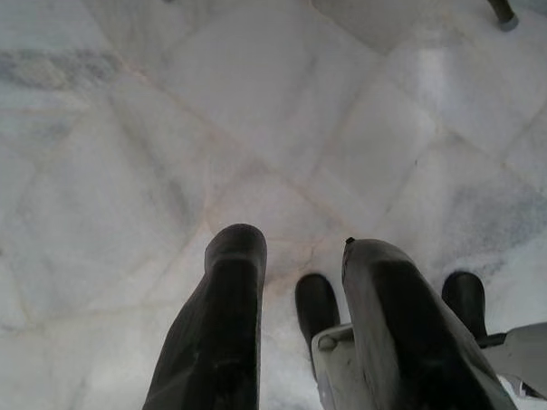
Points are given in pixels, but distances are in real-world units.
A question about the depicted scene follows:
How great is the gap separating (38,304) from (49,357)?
0.309 feet

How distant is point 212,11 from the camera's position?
2.186 ft

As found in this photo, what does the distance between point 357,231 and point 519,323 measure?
307mm

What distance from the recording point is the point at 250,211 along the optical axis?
641mm

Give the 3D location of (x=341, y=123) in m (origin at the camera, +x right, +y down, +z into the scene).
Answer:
(0.120, -0.143, 0.647)

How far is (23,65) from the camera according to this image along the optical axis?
674mm

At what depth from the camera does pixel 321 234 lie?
2.078 ft

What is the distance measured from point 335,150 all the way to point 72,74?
501 millimetres

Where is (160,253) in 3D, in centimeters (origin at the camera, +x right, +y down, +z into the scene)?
(-19.9, 8.6, 64.3)

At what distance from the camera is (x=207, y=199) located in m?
0.646

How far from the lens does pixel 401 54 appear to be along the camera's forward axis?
652 millimetres

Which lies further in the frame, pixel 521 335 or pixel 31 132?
pixel 31 132

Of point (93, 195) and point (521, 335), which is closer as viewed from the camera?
point (521, 335)

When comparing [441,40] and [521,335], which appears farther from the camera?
[441,40]

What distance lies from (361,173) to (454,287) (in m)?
0.243

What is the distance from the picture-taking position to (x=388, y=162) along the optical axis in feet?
2.097

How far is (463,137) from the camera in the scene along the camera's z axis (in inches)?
25.07
